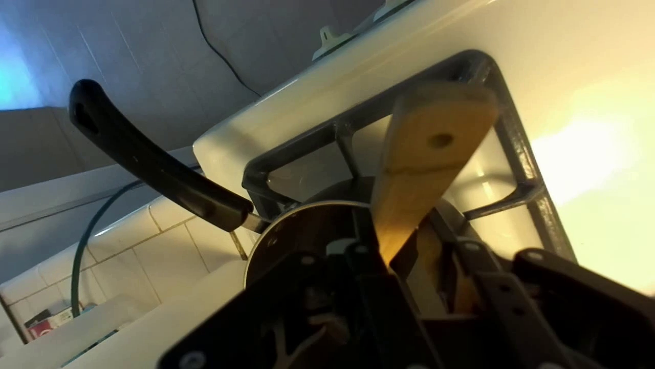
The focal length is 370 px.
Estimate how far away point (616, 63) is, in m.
0.258
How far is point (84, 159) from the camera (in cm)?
206.6
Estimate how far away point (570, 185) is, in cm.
29.2
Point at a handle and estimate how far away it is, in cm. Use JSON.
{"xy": [198, 195], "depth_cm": 26.4}
